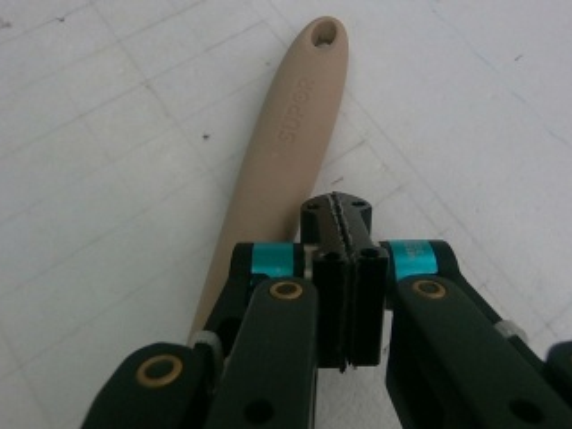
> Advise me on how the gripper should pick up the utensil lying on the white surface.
Open the jaws, line them up across the narrow width of the handle, and close them gently around it before lifting.
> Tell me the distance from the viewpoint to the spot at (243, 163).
~0.119 meters.
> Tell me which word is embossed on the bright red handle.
The handle is beige rather than bright red, and the word on it looks like "SUPOR".
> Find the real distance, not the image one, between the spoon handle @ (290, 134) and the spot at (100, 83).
~0.067 meters.
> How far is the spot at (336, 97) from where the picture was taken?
~0.124 meters.
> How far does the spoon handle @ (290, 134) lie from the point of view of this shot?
~0.117 meters.
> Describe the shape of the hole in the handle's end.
A rounded oval
